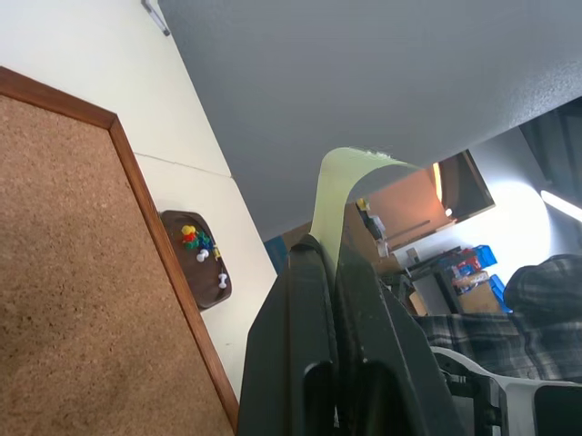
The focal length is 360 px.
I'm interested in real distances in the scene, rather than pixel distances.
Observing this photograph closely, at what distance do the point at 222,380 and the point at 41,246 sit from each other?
0.505ft

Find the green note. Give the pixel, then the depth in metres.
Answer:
(331, 195), 0.088 metres

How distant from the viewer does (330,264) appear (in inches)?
3.21

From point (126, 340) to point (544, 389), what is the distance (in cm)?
20.4

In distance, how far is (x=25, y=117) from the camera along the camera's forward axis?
0.635ft

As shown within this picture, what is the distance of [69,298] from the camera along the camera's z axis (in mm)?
170

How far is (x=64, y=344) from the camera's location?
15.7 centimetres

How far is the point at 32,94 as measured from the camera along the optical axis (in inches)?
8.02

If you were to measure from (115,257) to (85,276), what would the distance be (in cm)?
2.8

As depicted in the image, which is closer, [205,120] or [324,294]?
[324,294]

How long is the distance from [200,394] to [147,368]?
0.164ft

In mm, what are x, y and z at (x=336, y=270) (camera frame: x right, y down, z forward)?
(10, 10, 77)

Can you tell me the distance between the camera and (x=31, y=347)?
5.62 inches

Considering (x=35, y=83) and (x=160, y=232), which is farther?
(x=160, y=232)

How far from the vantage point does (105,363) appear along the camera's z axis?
173mm

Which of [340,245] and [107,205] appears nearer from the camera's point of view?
[340,245]

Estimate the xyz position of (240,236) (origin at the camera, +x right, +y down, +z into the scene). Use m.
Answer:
(-0.067, 0.020, 0.481)

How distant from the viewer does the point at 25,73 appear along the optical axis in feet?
0.718
